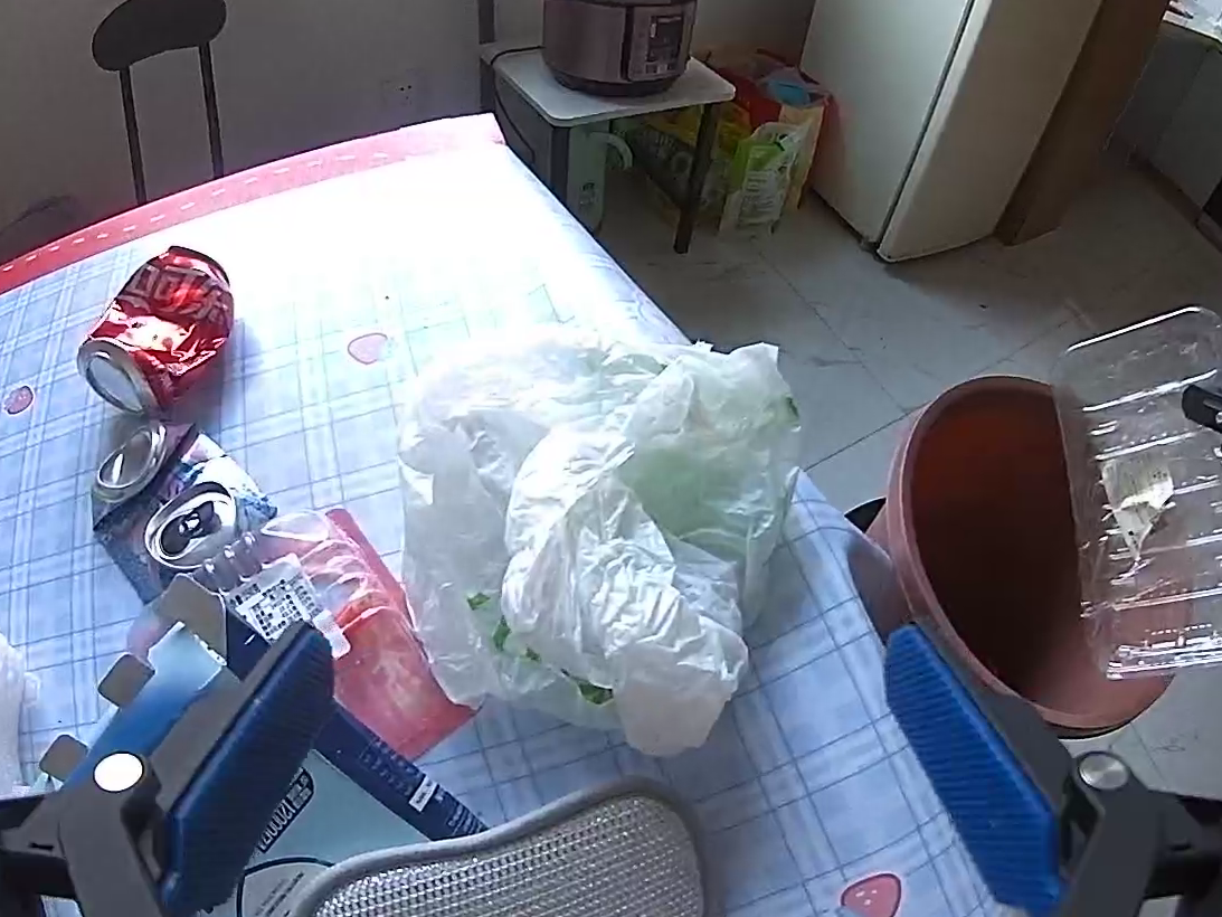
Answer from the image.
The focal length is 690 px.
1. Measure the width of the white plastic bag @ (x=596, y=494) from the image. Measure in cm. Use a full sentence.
The breadth of the white plastic bag @ (x=596, y=494) is about 14.3 centimeters.
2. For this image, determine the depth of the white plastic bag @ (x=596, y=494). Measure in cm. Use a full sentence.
From where the picture was taken, the white plastic bag @ (x=596, y=494) is about 24.4 centimeters away.
